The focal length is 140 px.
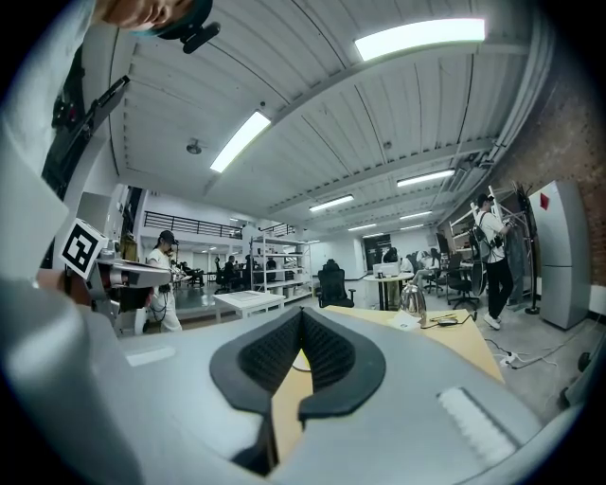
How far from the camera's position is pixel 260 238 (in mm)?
3591

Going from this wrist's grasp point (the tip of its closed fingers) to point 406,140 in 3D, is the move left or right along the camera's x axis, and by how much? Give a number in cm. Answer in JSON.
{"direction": "right", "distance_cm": 165.7}

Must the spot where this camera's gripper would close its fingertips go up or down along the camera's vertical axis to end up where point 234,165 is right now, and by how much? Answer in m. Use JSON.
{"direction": "up", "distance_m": 1.166}

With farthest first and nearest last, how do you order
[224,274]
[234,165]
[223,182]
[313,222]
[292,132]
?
1. [313,222]
2. [224,274]
3. [223,182]
4. [234,165]
5. [292,132]

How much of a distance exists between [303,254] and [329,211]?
5.449 feet

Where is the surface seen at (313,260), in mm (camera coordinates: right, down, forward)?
(434, 1041, 6234)

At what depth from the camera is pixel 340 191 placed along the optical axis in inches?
135.37

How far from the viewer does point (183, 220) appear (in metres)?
5.668

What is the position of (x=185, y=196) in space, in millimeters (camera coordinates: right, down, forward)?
(-2928, -983, 2850)

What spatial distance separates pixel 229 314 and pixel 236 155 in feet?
9.527

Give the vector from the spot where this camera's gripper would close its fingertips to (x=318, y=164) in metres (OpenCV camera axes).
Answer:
(0.269, -1.354, 2.299)

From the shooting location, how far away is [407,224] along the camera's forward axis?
4416mm

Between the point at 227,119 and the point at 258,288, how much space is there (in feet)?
11.908

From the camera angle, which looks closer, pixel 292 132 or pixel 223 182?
pixel 292 132

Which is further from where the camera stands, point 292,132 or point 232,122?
point 292,132

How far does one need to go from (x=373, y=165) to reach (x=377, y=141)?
0.624 meters

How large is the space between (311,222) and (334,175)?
263.1cm

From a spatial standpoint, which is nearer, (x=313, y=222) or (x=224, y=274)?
(x=224, y=274)

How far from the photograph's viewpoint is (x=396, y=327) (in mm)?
472

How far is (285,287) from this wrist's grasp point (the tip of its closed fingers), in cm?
405.1

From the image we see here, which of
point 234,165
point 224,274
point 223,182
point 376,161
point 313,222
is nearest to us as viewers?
point 234,165

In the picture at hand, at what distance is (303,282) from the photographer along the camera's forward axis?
178.58 inches

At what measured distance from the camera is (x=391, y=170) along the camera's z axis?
7.459ft

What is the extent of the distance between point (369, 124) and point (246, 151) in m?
1.728

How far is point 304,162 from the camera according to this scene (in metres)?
2.343

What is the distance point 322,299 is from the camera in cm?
239.5

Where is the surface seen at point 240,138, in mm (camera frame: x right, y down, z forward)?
(-693, -1074, 1315)
